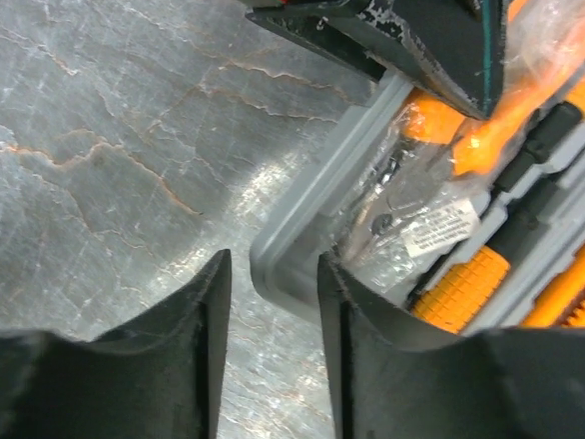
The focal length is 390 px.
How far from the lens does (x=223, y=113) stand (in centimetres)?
23.4

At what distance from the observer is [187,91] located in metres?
0.237

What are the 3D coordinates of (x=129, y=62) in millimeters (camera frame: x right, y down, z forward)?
(-104, -99, 242)

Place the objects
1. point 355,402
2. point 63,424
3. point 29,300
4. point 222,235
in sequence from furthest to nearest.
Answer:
point 29,300 → point 222,235 → point 355,402 → point 63,424

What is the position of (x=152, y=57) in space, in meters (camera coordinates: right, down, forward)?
(-0.088, -0.101, 0.240)

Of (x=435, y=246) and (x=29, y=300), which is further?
(x=29, y=300)

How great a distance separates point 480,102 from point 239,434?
0.223 meters

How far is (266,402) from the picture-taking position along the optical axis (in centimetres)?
23.6

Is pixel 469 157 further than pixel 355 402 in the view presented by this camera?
Yes

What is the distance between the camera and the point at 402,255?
0.169 metres

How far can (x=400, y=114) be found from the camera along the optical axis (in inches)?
5.98

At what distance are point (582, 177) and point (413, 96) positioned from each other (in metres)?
0.079

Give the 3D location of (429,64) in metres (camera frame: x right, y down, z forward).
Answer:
(0.041, -0.046, 0.117)

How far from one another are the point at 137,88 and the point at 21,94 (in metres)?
0.086

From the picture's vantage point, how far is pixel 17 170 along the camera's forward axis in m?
0.256

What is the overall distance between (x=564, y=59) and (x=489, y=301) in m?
0.105

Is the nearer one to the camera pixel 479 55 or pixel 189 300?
pixel 189 300

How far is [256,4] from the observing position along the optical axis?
0.393 feet

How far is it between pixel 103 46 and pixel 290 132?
0.135 m

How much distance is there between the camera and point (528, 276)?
6.66 inches

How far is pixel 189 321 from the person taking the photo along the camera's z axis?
0.083m

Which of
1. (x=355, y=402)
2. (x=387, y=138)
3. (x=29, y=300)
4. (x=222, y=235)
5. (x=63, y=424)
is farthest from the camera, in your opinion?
(x=29, y=300)
